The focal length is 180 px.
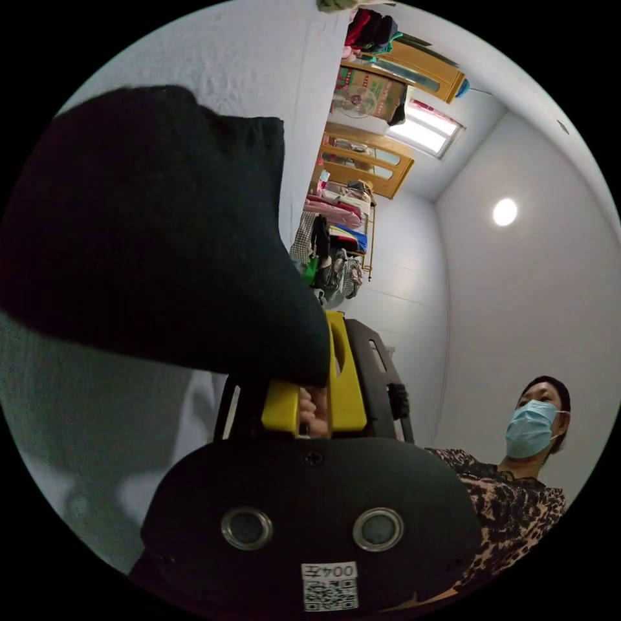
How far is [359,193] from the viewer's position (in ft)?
7.53

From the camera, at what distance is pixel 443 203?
2.74m

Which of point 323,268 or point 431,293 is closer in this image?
point 323,268

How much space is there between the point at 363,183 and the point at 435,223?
1867 millimetres

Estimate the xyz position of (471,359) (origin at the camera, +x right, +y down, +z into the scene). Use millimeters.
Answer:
(2141, 590, 1889)

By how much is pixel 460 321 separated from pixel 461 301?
0.32 m

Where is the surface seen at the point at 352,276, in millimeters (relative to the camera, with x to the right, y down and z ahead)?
(441, -455, 2032)

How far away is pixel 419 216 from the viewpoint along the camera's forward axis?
2.88 metres

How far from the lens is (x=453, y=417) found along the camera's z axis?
1.91 metres

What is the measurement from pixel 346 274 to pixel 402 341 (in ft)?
4.03

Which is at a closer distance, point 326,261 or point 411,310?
point 326,261

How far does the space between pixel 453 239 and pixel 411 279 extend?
1.26 meters

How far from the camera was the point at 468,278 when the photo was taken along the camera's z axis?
215.8cm

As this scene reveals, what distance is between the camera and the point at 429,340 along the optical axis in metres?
2.38

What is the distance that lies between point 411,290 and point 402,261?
502 mm

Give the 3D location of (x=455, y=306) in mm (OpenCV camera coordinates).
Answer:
(2252, -162, 2413)

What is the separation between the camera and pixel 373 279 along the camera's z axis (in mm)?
2518

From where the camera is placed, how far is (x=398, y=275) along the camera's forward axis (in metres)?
2.56

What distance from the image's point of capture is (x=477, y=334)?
1.87m

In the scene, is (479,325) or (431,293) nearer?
(479,325)

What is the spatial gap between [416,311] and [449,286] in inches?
36.00
